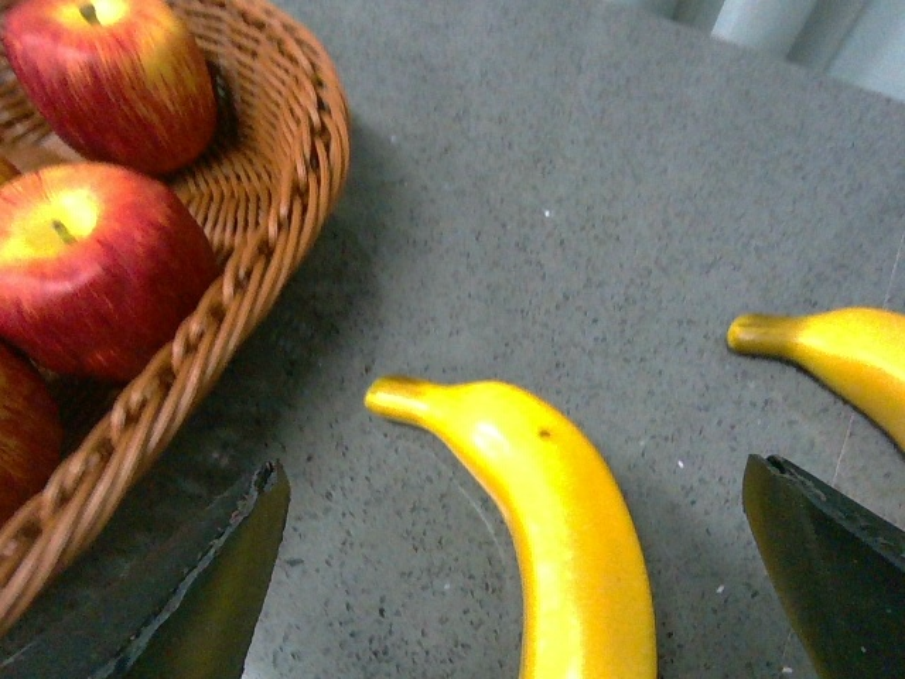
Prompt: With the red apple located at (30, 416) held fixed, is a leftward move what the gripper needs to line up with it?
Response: Yes.

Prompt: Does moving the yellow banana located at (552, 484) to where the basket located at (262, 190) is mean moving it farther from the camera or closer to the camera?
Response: Farther.

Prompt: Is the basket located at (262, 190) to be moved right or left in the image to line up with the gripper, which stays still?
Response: Right.

